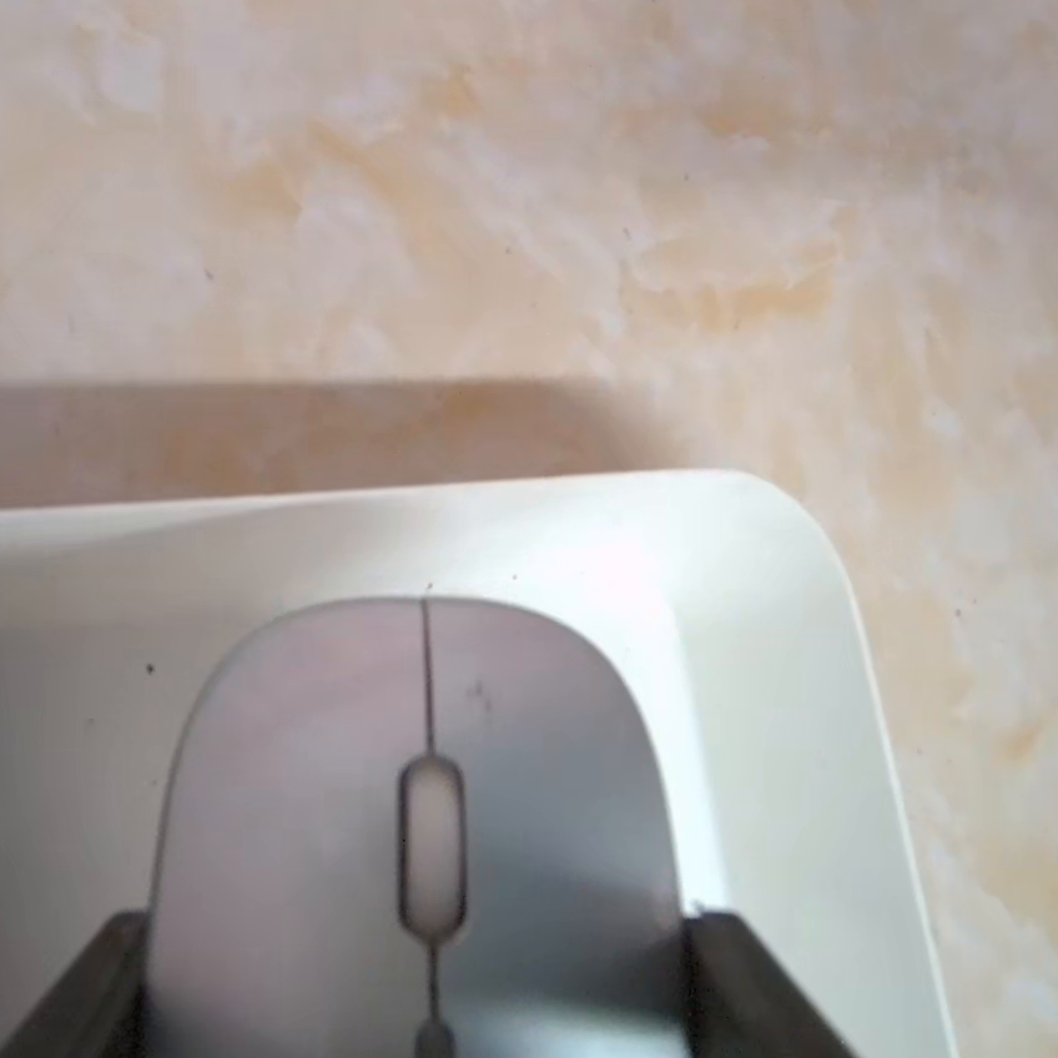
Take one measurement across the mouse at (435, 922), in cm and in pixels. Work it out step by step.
Real size ≈ 5.3 cm
Opposite edges: (150, 922), (680, 922)
Size in pixels = 680 - 150 = 530 px
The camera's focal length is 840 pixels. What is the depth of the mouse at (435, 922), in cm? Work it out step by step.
Distance = focal length × real size / size in pixels = 840 × 5.3 / 530 = 8.4 cm
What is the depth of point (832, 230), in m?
0.246
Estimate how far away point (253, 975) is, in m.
0.081
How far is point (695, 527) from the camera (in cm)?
16.5
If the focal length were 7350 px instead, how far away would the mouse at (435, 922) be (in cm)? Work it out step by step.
Distance = focal length × real size / size in pixels = 7350 × 5.3 / 530 = 73.5 cm
